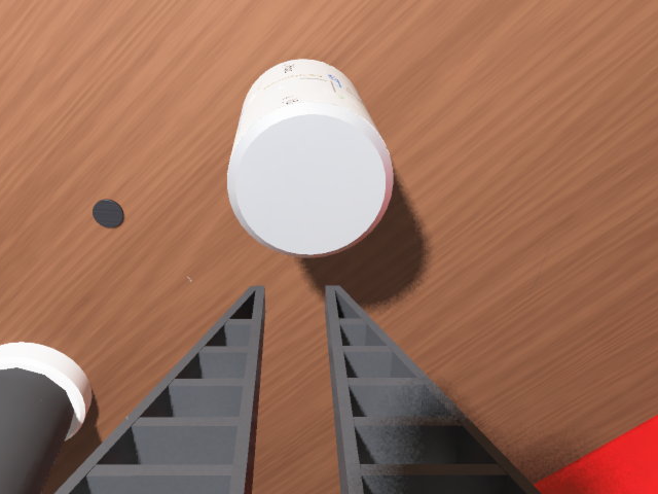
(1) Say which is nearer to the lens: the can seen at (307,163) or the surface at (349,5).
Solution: The can seen at (307,163) is nearer the lens.
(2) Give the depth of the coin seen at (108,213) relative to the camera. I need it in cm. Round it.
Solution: Somewhere near 36 cm.
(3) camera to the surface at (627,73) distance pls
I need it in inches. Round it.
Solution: It's roughly 14 in from the lens.
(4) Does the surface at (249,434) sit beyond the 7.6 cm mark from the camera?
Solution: Yes
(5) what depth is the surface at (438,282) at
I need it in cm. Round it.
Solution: Maybe 41 cm.
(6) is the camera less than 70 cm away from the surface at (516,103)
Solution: Yes
